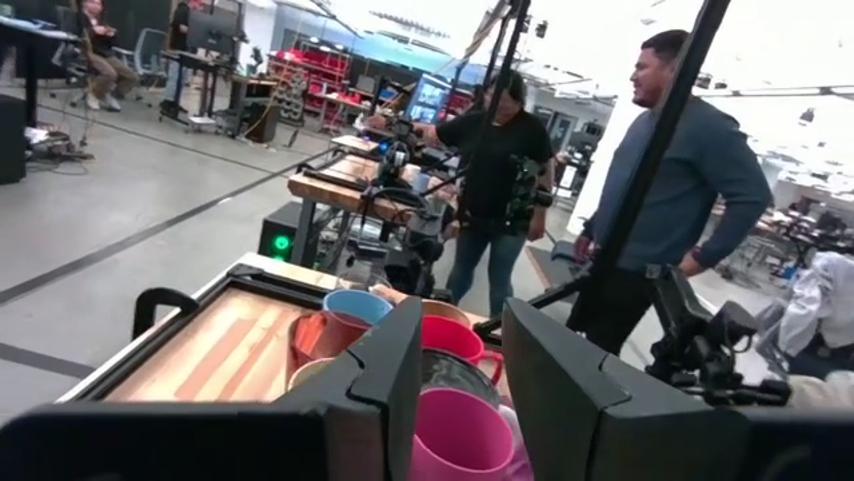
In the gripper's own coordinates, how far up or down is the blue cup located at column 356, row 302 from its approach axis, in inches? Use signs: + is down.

6.7

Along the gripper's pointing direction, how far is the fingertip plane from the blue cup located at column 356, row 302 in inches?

13.1

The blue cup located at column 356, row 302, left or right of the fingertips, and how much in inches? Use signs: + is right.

-3.6

